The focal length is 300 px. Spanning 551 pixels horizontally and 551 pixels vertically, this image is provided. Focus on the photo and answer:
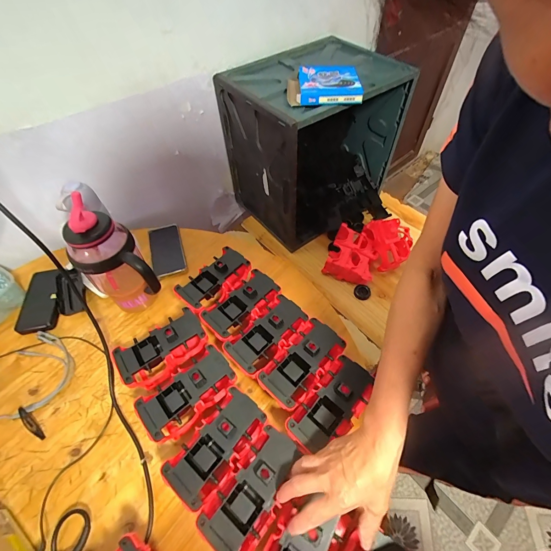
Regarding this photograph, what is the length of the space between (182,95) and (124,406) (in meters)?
0.73

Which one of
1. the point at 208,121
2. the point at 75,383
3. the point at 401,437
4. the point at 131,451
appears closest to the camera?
the point at 401,437

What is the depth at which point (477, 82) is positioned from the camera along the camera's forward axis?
236mm

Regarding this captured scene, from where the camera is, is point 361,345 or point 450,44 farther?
point 450,44

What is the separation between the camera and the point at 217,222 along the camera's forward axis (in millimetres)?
1118

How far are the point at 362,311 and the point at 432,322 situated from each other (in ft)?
1.62

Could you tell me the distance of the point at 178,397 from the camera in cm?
47.6

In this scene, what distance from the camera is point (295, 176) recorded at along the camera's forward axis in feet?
2.40

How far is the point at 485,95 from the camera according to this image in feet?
0.74

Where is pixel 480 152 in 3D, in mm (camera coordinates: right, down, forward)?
(153, -92, 221)

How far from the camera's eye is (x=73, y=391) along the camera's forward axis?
1.837 feet

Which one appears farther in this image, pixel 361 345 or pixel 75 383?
pixel 361 345

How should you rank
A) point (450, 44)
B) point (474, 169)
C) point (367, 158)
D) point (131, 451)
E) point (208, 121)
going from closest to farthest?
point (474, 169) < point (131, 451) < point (208, 121) < point (367, 158) < point (450, 44)

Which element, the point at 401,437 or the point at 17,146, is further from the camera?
the point at 17,146

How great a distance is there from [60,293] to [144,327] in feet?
0.68

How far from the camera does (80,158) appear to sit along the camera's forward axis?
0.72m

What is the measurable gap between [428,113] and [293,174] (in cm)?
167.3

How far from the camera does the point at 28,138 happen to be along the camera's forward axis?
0.61m

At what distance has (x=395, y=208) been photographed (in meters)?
1.07

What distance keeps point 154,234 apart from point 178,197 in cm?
21.6

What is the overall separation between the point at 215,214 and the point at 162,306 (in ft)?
1.69

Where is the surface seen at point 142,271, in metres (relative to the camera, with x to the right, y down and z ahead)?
(-0.239, -0.008, 0.530)

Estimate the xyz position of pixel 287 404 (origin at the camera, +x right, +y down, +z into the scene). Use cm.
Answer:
(1.8, 20.1, 46.1)
